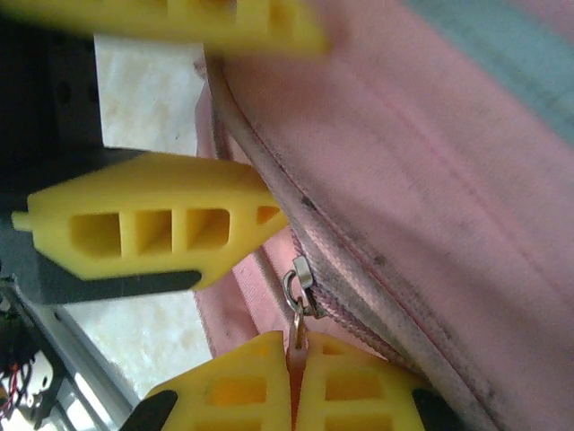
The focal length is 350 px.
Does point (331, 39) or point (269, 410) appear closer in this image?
point (269, 410)

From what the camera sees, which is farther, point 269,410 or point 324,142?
point 324,142

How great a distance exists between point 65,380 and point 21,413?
0.07m

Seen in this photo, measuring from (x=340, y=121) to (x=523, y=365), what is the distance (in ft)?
0.20

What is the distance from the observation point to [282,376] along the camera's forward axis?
0.225 feet

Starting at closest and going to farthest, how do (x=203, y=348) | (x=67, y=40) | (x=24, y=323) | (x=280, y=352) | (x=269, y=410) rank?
(x=269, y=410) → (x=280, y=352) → (x=67, y=40) → (x=203, y=348) → (x=24, y=323)

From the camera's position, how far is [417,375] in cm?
6.9

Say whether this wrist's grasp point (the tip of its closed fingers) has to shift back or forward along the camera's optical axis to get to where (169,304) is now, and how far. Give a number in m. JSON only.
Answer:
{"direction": "forward", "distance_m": 0.171}

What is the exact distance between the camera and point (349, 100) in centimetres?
8.3

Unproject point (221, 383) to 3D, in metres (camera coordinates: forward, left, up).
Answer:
(0.070, 0.013, -0.033)

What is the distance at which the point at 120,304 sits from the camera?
29.5 cm

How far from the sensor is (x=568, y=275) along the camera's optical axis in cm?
6.3

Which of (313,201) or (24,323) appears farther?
(24,323)

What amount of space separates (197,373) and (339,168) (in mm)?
54

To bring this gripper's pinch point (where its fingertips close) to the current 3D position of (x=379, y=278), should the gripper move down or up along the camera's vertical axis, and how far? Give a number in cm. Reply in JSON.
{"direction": "up", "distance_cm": 2.3}

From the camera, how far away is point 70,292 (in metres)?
0.08

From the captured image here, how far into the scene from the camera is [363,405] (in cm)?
6.0

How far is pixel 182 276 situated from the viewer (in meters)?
0.09

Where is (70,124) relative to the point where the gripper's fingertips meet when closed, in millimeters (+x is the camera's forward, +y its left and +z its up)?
(11, 66, 64)

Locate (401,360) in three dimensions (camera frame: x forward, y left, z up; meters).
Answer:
(0.069, -0.022, -0.028)

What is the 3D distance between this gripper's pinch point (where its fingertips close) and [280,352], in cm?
1.6

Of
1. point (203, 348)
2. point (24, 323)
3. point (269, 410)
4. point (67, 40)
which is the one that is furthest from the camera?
point (24, 323)

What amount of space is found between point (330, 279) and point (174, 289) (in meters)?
0.04

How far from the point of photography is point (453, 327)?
65 millimetres

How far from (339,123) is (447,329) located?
50 millimetres

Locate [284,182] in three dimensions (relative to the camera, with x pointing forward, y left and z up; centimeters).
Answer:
(8.1, 0.1, 0.8)
